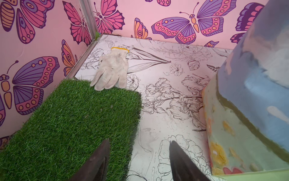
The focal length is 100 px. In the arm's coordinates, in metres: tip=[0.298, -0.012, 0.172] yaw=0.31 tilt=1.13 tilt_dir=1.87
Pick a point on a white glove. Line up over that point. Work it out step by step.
White glove: at (111, 70)
Where the gripper would land: (135, 162)
Gap right in the image ≈ -0.089 m
Gap up in the image ≈ 0.253 m
Image right, in the arm's axes = (cos(yaw), sin(yaw)) = (cos(0.31), sin(0.31)) = (0.952, 0.305)
Image up, in the arm's axes = (-sin(yaw), cos(yaw)) = (-0.305, 0.952)
Move = gap right × image right + gap up × image up = -0.089 × (0.952, 0.305) + 0.253 × (-0.305, 0.952) = (-0.162, 0.214) m
New position = tip + move = (0.298, -0.012) + (-0.162, 0.214) = (0.136, 0.202) m
Distance to move = √((-0.162)² + 0.214²) = 0.268 m
Lined up already (within 0.02 m)? 0.268 ≥ 0.02, so no
